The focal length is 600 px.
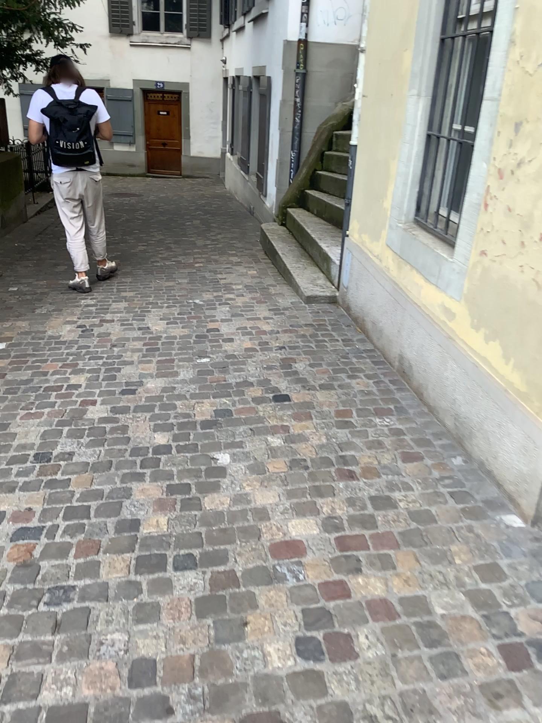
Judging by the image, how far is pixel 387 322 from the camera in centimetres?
349

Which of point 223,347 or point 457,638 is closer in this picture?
point 457,638

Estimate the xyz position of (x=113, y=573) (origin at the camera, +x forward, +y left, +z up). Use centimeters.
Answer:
(190, 50, -70)

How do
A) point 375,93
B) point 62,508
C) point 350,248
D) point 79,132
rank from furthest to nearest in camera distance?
point 79,132, point 350,248, point 375,93, point 62,508

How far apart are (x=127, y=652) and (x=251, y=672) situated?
34cm

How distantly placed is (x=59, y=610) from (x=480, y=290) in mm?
1878

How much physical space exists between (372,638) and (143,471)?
116 centimetres

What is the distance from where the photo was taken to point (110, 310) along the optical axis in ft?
14.6

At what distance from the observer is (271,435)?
271 cm

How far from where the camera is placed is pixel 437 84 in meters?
3.02

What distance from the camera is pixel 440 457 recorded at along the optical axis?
251 cm

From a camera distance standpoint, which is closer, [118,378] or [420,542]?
[420,542]

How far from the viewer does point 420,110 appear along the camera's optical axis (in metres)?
3.27

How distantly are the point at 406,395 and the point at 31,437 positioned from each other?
1831mm

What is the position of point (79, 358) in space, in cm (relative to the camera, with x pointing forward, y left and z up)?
(355, 113, -3)

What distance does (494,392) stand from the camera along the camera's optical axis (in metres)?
2.27

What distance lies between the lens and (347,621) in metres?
1.71

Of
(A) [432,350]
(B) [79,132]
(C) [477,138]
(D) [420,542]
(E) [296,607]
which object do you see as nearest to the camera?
(E) [296,607]

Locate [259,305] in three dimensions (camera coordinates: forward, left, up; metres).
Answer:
(4.58, 0.08, 0.37)

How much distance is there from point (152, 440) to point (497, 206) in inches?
67.8

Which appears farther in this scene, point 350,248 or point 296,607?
point 350,248

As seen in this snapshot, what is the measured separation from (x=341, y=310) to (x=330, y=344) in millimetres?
687

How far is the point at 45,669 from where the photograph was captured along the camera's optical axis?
1555mm
